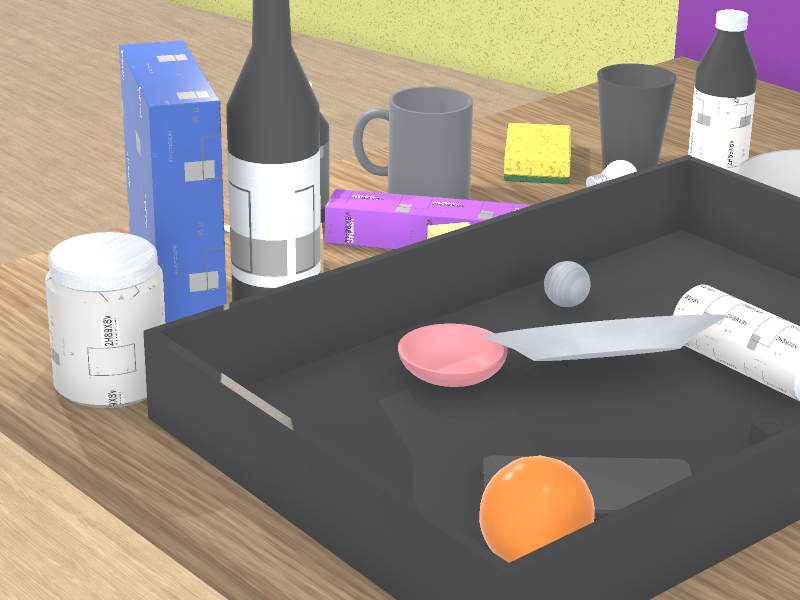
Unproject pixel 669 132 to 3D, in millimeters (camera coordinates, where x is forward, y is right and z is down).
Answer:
(1906, 297, -184)

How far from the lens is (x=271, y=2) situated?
1.359 meters

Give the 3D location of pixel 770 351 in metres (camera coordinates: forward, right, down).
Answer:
(1.343, 0.287, 0.040)

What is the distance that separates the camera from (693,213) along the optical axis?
163.9 cm

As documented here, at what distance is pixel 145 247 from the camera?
132.9cm

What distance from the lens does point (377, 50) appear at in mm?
4850

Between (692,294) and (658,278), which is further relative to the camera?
(658,278)

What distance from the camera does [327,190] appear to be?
1.660 metres

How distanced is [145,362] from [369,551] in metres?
0.271

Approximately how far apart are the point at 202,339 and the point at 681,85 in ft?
3.031

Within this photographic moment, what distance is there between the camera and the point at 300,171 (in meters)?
1.404

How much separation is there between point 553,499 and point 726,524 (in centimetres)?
13.0

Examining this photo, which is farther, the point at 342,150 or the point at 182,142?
the point at 342,150

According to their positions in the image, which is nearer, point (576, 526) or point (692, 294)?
point (576, 526)

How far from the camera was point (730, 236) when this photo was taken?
161.0 cm

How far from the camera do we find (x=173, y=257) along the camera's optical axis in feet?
4.532

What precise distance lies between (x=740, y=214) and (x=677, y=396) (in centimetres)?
29.6
